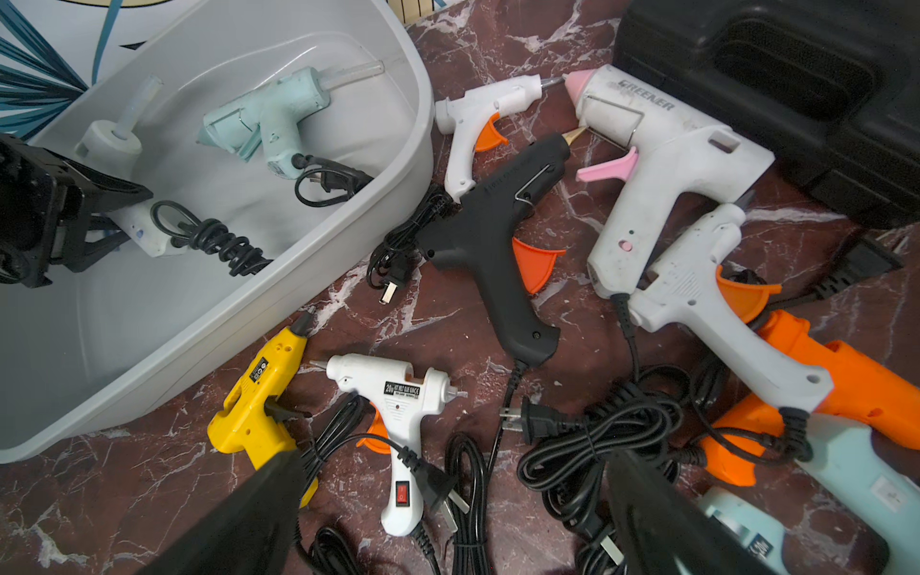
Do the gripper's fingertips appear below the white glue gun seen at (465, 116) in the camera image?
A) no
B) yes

B)

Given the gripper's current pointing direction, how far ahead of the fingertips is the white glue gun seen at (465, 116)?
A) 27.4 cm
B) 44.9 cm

A)

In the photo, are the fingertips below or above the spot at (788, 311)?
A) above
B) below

B)

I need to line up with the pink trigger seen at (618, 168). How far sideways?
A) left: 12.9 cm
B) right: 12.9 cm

B)

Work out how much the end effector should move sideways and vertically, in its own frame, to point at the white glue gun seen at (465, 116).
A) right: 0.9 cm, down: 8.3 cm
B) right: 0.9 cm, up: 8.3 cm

B)

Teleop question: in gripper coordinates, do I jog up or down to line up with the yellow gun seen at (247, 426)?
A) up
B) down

B)

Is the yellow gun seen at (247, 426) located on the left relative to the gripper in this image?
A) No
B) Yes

B)

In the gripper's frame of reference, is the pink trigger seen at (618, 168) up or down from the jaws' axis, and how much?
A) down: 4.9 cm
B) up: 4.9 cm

B)

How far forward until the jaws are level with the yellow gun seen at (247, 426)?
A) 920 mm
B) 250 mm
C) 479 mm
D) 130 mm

D)

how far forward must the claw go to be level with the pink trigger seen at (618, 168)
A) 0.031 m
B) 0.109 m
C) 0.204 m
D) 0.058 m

C)

